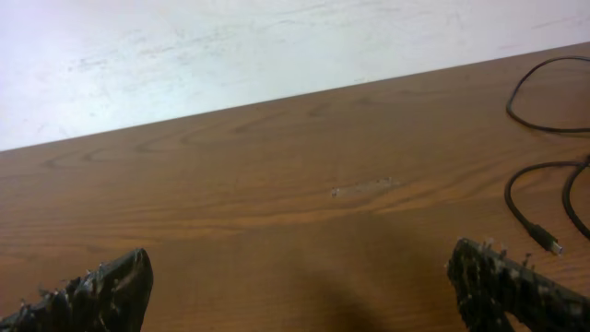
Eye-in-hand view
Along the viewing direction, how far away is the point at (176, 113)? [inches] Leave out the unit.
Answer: 25.0
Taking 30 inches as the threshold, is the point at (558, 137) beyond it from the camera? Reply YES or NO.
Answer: NO
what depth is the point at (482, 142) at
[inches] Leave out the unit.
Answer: 15.1
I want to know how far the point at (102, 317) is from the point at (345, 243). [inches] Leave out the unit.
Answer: 9.8
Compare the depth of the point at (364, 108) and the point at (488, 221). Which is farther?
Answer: point at (364, 108)
